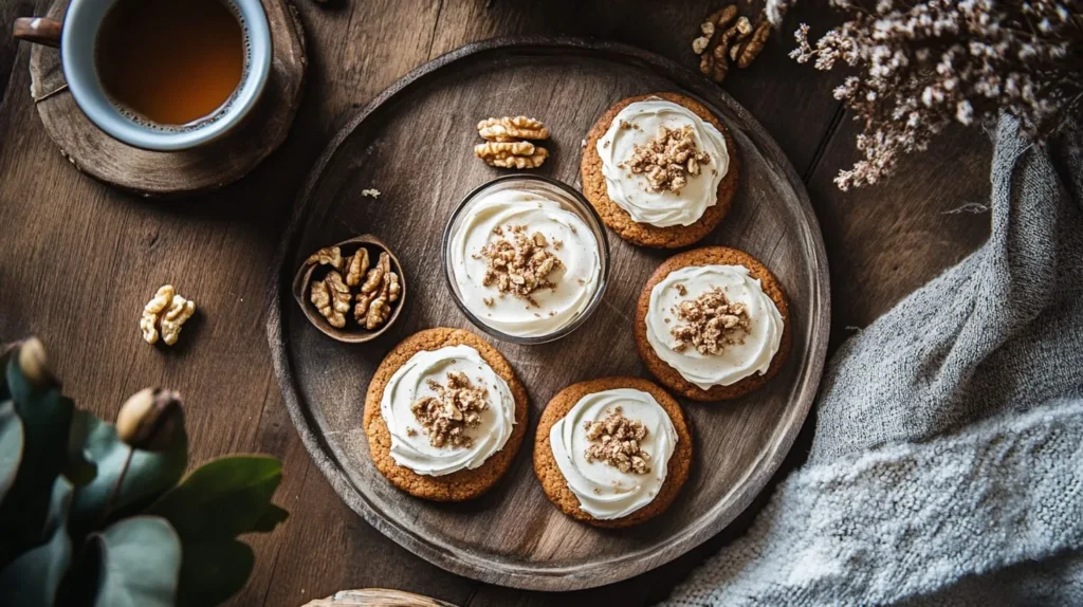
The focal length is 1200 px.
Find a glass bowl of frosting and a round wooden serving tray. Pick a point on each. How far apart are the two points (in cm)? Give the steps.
Glass bowl of frosting: at (526, 258), depth ≈ 53.2 cm
Round wooden serving tray: at (415, 220), depth ≈ 55.7 cm
Offset in the image plane ≈ 5.5 cm
Depth offset = 55.7 - 53.2 = 2.5 cm
Total distance = √(offset in the image plane² + depth offset²) = √(5.5² + 2.5²) = 6.0 cm
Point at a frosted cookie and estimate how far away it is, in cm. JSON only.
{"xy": [444, 416], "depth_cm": 53.0}
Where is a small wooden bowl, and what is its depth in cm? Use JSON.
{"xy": [348, 330], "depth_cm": 54.6}
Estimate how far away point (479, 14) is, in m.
0.561
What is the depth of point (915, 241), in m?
0.568
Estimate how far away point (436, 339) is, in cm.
55.3
